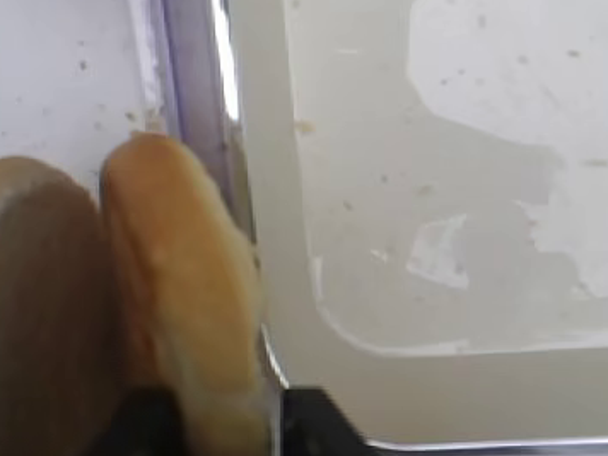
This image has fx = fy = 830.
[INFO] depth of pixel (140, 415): 4 inches
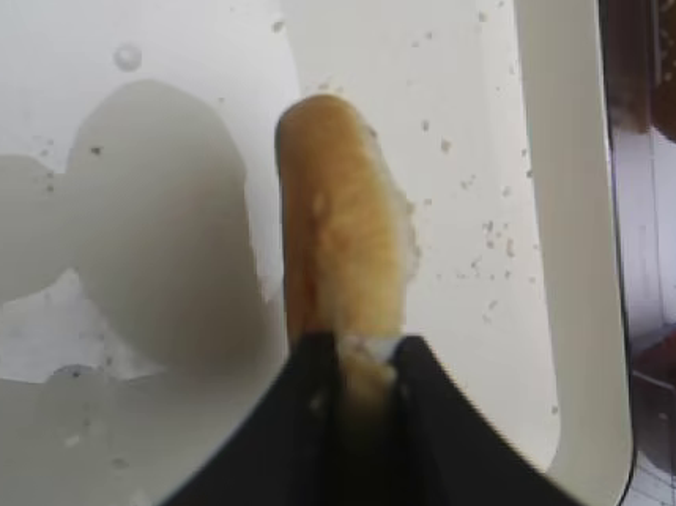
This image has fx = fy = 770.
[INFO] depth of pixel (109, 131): 7 inches
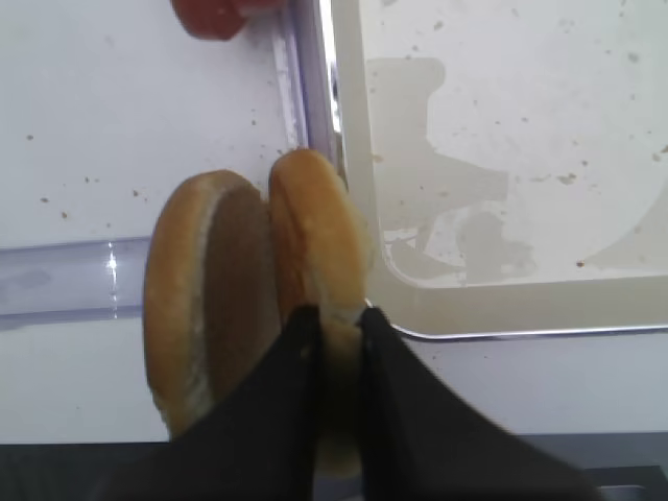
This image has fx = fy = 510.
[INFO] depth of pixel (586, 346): 8 inches
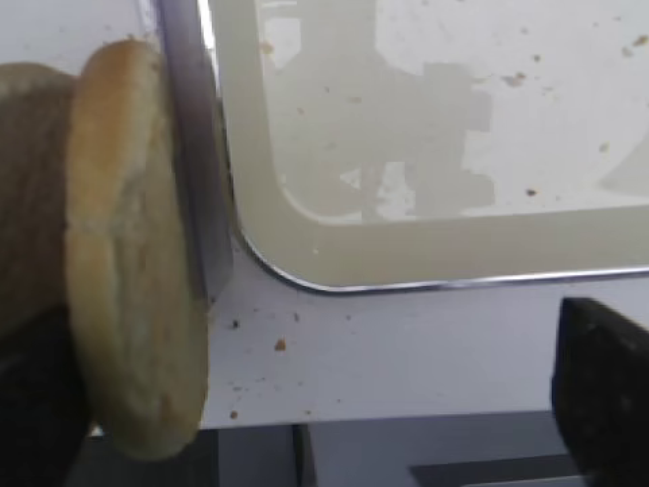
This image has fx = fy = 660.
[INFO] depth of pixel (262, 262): 7 inches
